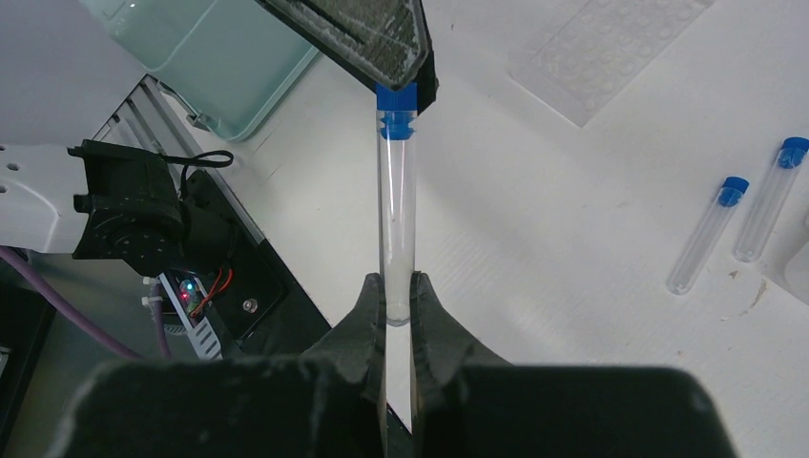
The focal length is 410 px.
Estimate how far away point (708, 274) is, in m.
0.262
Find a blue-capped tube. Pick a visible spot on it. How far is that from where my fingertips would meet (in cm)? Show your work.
Where the fingertips would meet: pixel (401, 282), depth: about 14.9 cm
Blue-capped tube: pixel (703, 240), depth: about 26.8 cm
Ahead = object depth - fingertip depth = 26.8 - 14.9 = 11.9 cm
Right of the fingertips: about 19.7 cm
Down from the fingertips: about -1.2 cm
Total distance = sqrt(ahead^2 + right^2 + down^2) = sqrt(11.9^2 + 19.7^2 + (-1.2)^2) = 23.0 cm
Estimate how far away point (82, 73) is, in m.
0.528
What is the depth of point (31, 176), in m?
0.278
